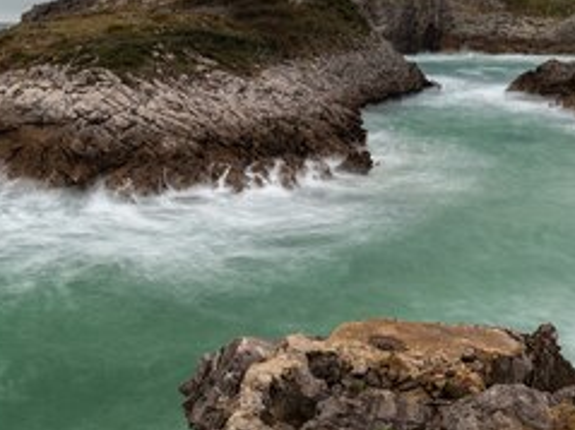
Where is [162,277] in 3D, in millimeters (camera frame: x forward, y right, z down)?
(20495, -3586, 1748)

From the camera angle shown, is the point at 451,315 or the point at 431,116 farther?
the point at 431,116

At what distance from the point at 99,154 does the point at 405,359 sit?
785 inches

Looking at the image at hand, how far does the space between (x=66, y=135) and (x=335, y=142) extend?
493 inches

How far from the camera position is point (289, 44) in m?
44.9

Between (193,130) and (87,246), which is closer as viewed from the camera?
(87,246)

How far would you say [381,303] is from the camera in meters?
19.2

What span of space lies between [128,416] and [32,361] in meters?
3.15

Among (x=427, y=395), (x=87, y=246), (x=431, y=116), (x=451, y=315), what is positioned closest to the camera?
(x=427, y=395)

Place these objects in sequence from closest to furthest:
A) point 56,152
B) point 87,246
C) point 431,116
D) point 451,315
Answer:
point 451,315 < point 87,246 < point 56,152 < point 431,116

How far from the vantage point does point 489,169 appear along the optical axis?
34.6 metres

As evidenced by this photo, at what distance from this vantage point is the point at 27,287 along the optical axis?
19.5 meters

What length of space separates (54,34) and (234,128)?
15.1 meters

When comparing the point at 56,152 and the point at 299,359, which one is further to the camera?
the point at 56,152

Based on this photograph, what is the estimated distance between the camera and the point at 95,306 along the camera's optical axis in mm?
18607

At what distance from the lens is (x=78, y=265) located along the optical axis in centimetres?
2105

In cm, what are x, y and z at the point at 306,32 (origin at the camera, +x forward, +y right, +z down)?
(4827, 122, -1236)

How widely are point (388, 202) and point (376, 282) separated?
8.48 meters

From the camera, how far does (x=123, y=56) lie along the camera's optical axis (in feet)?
107

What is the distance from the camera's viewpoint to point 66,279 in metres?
20.1

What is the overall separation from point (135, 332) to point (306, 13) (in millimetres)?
38443

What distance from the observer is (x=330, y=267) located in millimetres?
21571

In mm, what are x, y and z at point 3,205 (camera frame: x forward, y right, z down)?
(25700, -10359, -365)
